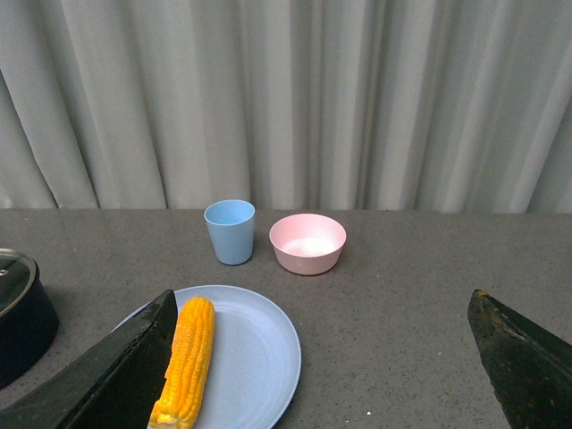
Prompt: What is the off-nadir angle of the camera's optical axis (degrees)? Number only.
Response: 60

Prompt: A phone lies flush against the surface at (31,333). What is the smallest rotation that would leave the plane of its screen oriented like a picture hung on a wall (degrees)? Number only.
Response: 5

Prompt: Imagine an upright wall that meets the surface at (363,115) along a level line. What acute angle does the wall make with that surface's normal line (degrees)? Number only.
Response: 88

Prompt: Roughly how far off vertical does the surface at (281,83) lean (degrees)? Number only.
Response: 1

